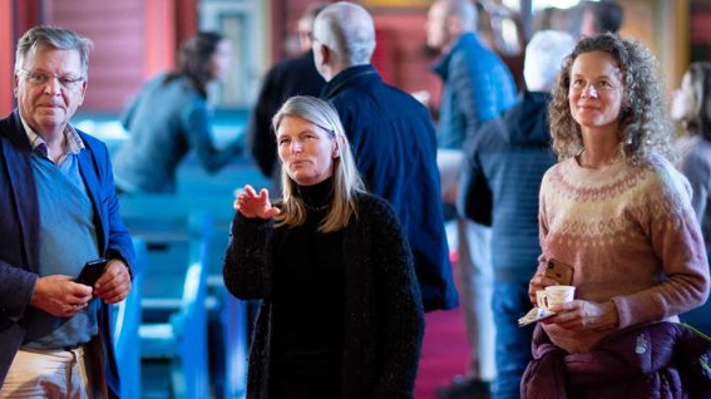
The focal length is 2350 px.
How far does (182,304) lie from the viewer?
964 centimetres

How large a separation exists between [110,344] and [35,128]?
2.13 ft

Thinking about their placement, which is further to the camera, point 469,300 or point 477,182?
point 469,300

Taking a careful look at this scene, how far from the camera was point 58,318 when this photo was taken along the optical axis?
5621 millimetres

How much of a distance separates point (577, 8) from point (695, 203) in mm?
4776

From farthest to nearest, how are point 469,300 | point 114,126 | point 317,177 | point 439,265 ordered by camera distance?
point 114,126 → point 469,300 → point 439,265 → point 317,177

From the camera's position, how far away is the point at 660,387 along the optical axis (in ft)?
18.1

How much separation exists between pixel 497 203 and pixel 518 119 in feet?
0.93

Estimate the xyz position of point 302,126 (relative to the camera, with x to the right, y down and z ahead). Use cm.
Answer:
(-12, -17, 538)

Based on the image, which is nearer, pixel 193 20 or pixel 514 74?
pixel 514 74

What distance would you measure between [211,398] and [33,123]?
5.54 metres

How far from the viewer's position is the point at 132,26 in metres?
28.5

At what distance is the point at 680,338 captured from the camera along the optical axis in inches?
219

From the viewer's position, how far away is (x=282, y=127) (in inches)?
214

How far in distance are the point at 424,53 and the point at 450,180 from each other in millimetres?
22203

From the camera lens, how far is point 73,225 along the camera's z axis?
5692 mm

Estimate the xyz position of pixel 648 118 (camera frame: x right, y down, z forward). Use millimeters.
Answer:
(694, -191, 5568)

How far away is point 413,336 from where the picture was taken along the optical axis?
211 inches

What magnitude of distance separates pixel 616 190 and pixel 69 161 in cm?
133

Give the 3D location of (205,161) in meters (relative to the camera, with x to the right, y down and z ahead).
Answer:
(-0.71, -0.18, 11.10)

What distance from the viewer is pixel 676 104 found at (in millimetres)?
9078

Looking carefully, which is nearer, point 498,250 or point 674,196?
point 674,196

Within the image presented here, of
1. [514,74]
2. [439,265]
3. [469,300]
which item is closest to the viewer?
[439,265]
